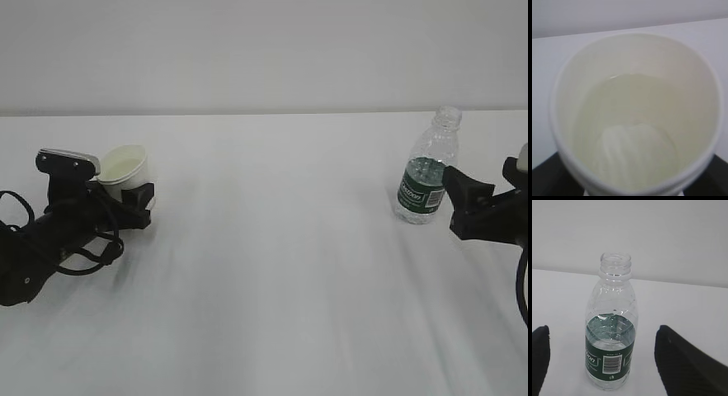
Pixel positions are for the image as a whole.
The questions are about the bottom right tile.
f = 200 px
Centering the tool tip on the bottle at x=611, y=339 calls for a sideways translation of 1.2 cm right.
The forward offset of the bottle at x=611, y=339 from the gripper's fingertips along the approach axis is 7.0 cm.
